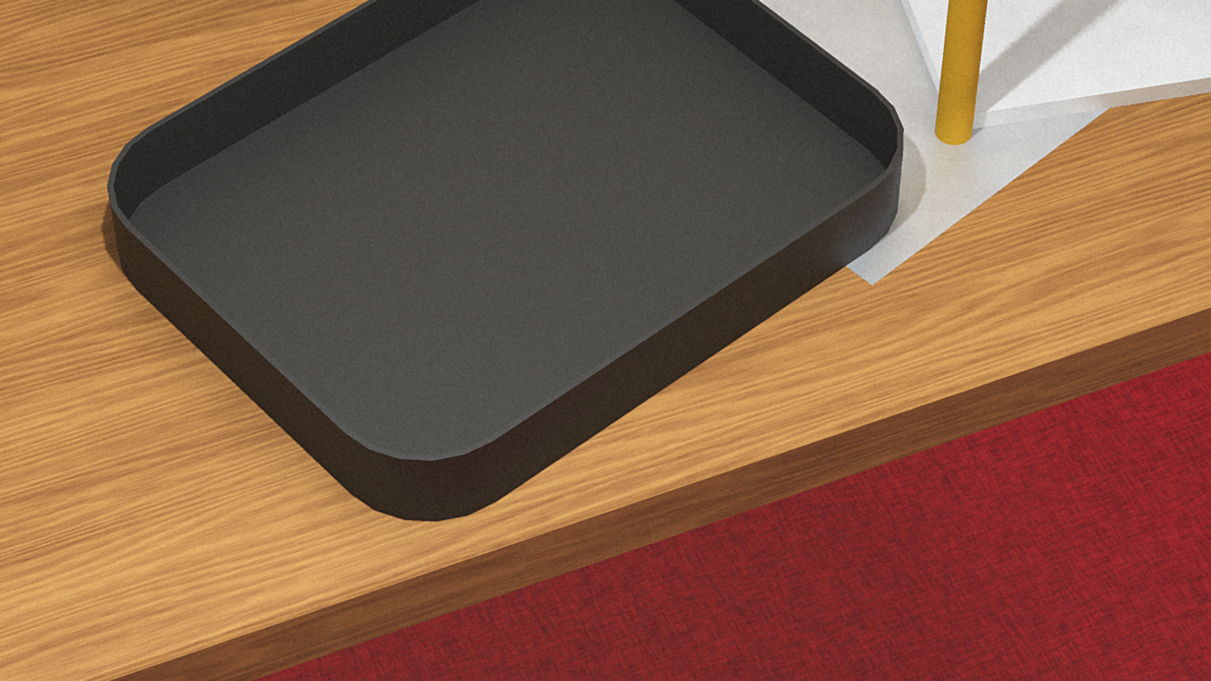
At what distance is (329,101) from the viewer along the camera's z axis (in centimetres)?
120.7

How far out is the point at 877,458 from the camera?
112.9 centimetres

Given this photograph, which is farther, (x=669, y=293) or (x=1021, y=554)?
(x=1021, y=554)

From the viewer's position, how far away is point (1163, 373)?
2340 mm

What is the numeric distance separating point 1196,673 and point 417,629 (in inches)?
20.57

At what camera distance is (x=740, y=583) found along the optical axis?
2216mm

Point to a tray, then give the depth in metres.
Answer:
[498, 223], 1.166 metres

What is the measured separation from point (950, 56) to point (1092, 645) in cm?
108.1

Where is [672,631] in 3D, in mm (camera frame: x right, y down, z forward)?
(45, 196, 2190)

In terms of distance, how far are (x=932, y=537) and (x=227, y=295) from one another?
3.825 feet

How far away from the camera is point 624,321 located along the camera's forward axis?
44.69 inches

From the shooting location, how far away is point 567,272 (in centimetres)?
115.0

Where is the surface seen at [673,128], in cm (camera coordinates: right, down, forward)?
(2.5, -7.8, 119.8)

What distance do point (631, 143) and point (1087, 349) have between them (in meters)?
0.185

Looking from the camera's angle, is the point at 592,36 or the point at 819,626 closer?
the point at 592,36

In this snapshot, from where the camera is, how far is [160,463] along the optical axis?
1098 mm

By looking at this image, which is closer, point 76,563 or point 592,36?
point 76,563

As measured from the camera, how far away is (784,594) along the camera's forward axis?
221.0 centimetres
